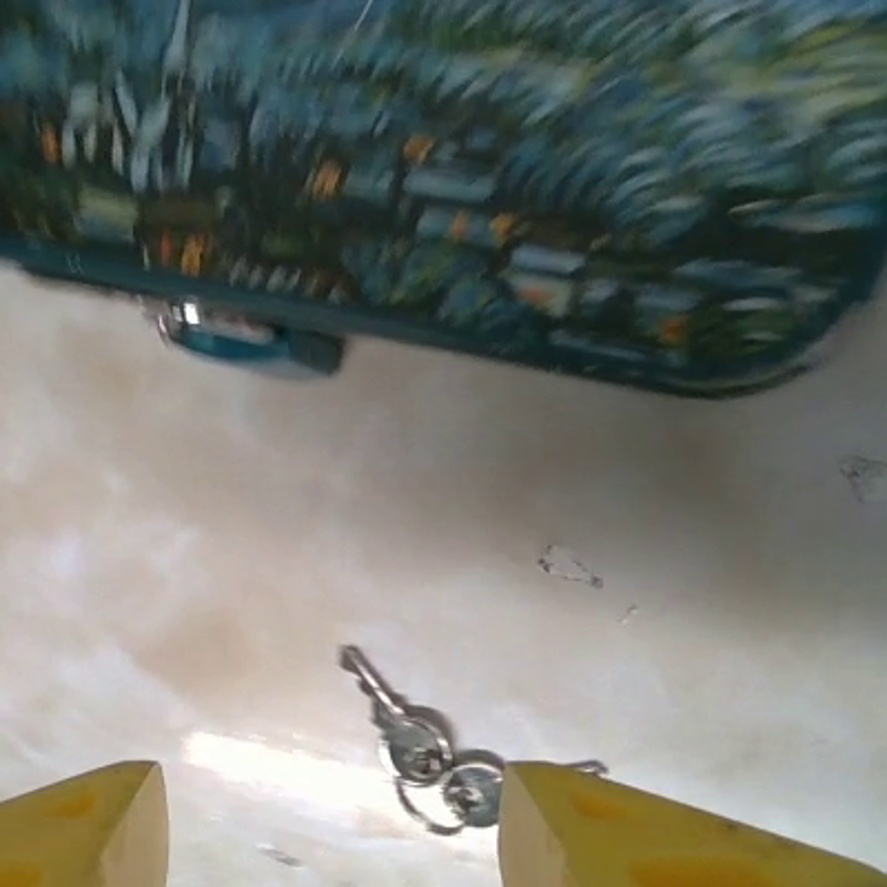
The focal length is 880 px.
(1) Fingertips to the Starry-Night box located at (349,111): how far?
(A) 0.046 m
(B) 0.073 m
Solution: B
(2) Fingertips to the key located at (409,737), what's the distance?
(A) 0.147 m
(B) 0.080 m
Solution: B
